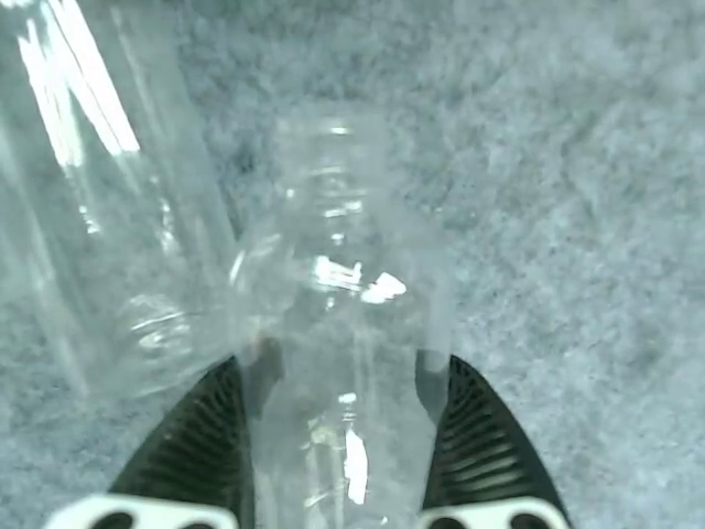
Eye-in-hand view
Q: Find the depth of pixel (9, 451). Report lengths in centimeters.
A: The z-distance from the camera to pixel (9, 451) is 14 centimeters.
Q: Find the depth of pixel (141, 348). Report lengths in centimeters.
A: The z-distance from the camera to pixel (141, 348) is 13 centimeters.
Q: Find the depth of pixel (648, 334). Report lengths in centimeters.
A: The z-distance from the camera to pixel (648, 334) is 13 centimeters.
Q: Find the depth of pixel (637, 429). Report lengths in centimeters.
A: The z-distance from the camera to pixel (637, 429) is 14 centimeters.
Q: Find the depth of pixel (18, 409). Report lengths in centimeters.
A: The z-distance from the camera to pixel (18, 409) is 14 centimeters.
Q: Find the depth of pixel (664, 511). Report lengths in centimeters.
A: The z-distance from the camera to pixel (664, 511) is 15 centimeters.
